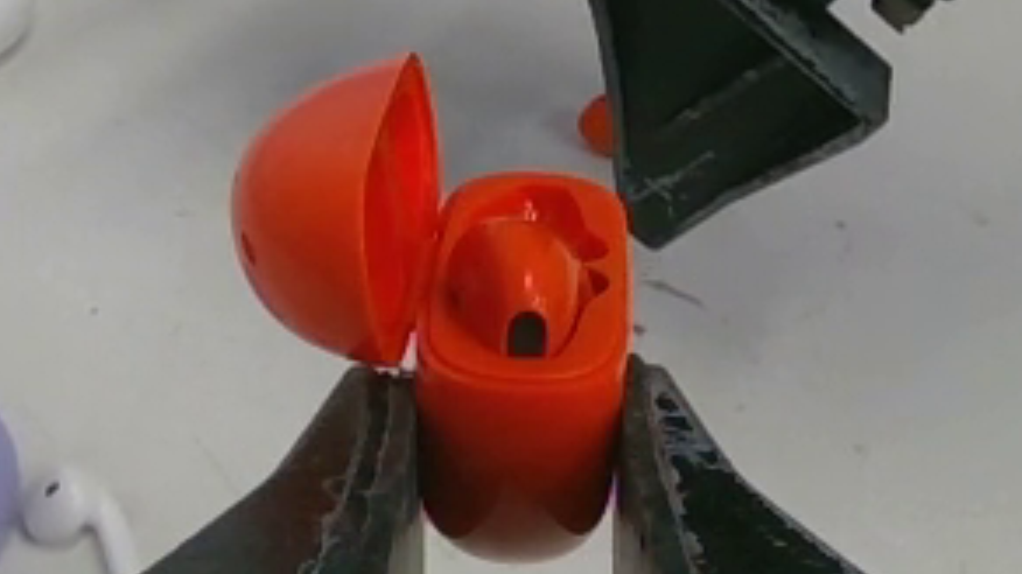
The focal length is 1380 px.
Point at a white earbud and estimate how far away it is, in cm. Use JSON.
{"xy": [68, 509], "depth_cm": 28.0}
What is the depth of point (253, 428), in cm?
30.7
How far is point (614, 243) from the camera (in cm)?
13.7
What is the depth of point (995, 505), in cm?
32.4
